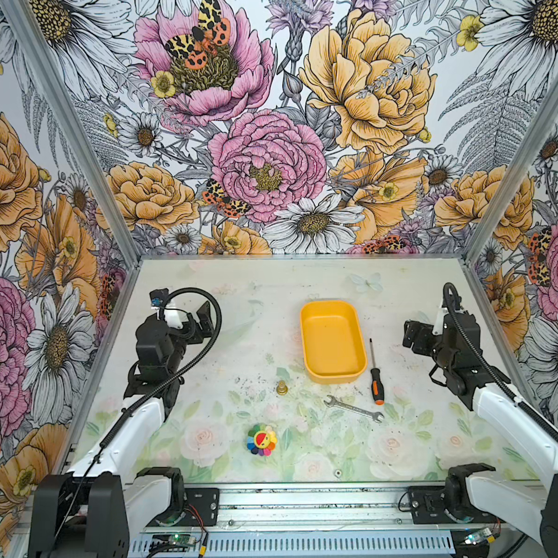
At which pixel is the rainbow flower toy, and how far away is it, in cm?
(262, 438), 83.1 cm
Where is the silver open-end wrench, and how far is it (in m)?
(332, 401), 0.908 m
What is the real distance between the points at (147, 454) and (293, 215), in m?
0.78
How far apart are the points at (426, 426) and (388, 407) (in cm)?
9.9
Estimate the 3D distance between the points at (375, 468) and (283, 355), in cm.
36.0
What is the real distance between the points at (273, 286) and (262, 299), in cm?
6.3
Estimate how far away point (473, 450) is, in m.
0.83
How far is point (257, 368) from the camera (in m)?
0.97
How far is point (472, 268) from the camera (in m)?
1.28
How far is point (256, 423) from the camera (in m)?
0.87
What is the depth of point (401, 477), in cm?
80.1
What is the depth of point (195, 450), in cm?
83.3
